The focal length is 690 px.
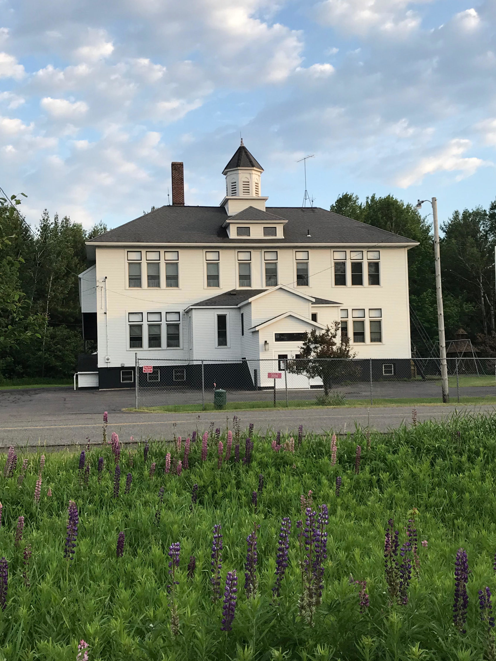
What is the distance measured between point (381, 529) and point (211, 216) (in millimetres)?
44755

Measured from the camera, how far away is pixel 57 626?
377cm

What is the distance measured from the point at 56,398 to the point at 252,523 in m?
29.8

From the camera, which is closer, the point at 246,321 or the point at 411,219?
the point at 246,321

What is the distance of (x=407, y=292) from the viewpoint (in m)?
47.4

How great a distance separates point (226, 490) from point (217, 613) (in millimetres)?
3716

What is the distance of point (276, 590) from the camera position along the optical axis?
373 centimetres

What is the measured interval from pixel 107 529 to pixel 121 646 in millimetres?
2444

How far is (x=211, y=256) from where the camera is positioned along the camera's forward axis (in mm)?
45846

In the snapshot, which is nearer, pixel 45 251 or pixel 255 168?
pixel 255 168

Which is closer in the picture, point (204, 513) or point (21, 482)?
point (204, 513)

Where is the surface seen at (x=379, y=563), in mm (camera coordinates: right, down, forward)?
(877, 1558, 4578)

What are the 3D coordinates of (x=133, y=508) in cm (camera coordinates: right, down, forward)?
(-110, 171, 662)

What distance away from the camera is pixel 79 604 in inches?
155

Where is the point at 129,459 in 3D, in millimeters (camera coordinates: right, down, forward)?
(-1493, 1624, 8664)

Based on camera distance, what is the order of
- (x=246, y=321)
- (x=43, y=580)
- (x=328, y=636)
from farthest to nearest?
(x=246, y=321) > (x=43, y=580) > (x=328, y=636)

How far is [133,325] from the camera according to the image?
44736 mm

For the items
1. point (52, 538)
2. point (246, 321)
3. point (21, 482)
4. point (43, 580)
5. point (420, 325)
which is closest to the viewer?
point (43, 580)

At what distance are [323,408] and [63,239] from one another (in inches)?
2010

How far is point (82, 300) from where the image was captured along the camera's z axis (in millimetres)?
46023

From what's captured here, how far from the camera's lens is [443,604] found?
360 cm

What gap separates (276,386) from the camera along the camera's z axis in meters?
39.2

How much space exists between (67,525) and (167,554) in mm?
742
